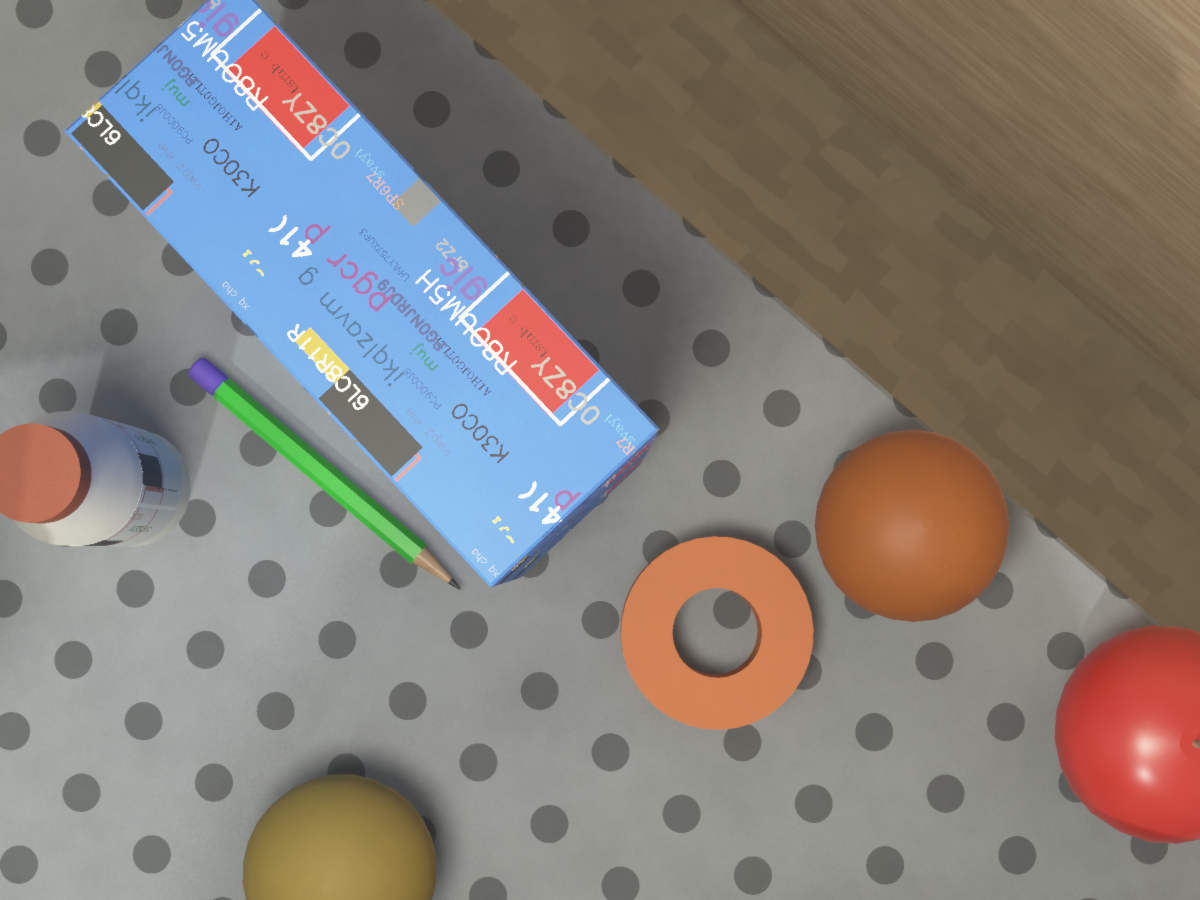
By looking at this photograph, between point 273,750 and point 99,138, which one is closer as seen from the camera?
point 99,138

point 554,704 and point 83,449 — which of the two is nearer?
point 83,449

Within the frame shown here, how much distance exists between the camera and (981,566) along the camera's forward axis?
646mm

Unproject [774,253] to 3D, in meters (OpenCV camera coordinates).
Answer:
(0.126, -0.142, 1.375)

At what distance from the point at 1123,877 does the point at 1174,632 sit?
4.01 inches

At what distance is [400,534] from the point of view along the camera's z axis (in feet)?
2.276

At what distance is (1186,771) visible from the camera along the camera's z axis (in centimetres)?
63.1

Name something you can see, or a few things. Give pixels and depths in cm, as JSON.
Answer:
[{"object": "bottle", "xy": [91, 481], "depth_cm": 59.3}]

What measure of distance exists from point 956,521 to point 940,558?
0.013 meters

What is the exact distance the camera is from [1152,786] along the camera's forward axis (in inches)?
24.96

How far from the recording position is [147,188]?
50.3 cm

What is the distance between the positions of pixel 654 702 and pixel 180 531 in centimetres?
18.5

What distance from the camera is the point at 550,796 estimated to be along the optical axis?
697 millimetres

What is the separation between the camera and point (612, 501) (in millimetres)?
703

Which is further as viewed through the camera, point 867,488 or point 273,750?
point 273,750

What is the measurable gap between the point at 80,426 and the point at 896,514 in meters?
0.267

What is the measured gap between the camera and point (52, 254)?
27.85 inches

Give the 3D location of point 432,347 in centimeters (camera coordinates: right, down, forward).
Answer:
(-4.4, -2.7, 50.1)
